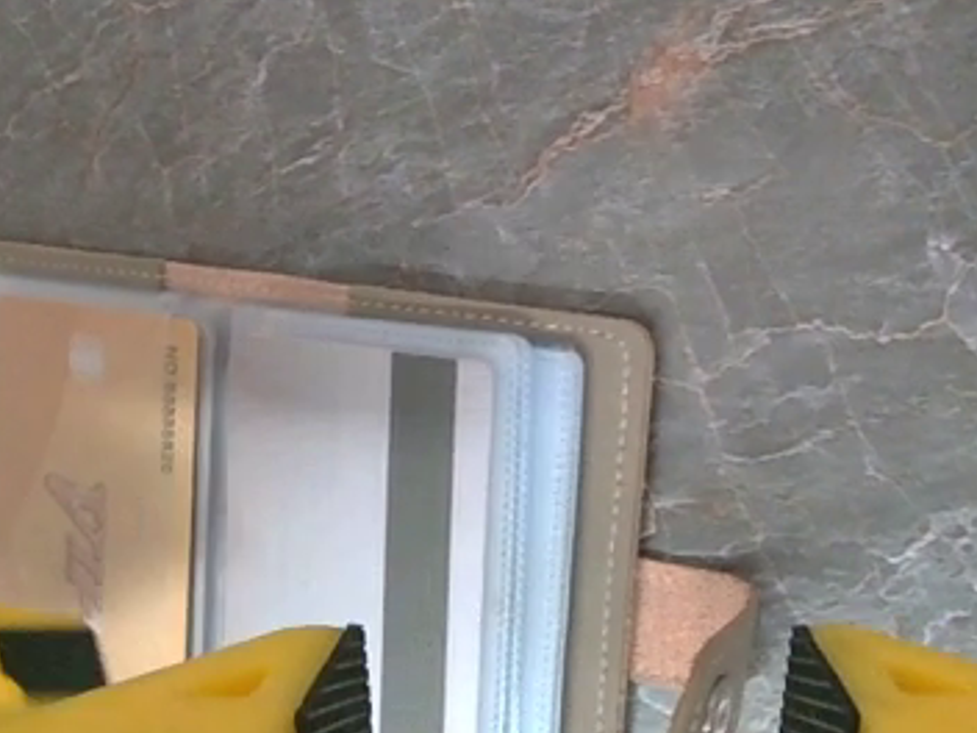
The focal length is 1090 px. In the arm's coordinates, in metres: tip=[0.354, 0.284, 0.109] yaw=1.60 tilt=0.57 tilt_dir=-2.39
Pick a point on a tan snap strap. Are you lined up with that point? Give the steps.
Tan snap strap: at (706, 659)
Spot straight below the gripper: (792, 466)
Error right in the image ≈ -0.012 m
Error up in the image ≈ -0.030 m
Image right, in the arm's axes = (cos(yaw), sin(yaw)) = (cos(1.60), sin(1.60)) = (-0.029, 1.000)
Image up, in the arm's axes = (-sin(yaw), cos(yaw)) = (-1.000, -0.029)
Move = error right * image right + error up * image up = -0.012 * (-0.029, 1.000) + (-0.030) * (-1.000, -0.029) = (0.030, -0.011) m
Target = tip + move = (0.354, 0.284) + (0.030, -0.011) = (0.384, 0.273) m
Distance to move = sqrt(0.030^2 + (-0.011)^2) = 0.032 m
Lined up (within 0.02 m)? 0.032 >= 0.02, so no
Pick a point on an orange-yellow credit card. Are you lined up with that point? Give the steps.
Orange-yellow credit card: at (90, 470)
Spot straight below the gripper: (792, 466)
Error right in the image ≈ -0.138 m
Error up in the image ≈ -0.009 m
Image right, in the arm's axes = (cos(yaw), sin(yaw)) = (cos(1.60), sin(1.60)) = (-0.029, 1.000)
Image up, in the arm's axes = (-sin(yaw), cos(yaw)) = (-1.000, -0.029)
Move = error right * image right + error up * image up = -0.138 * (-0.029, 1.000) + (-0.009) * (-1.000, -0.029) = (0.013, -0.138) m
Target = tip + move = (0.354, 0.284) + (0.013, -0.138) = (0.367, 0.146) m
Distance to move = sqrt(0.013^2 + (-0.138)^2) = 0.139 m
Lined up (within 0.02 m)? 0.139 >= 0.02, so no
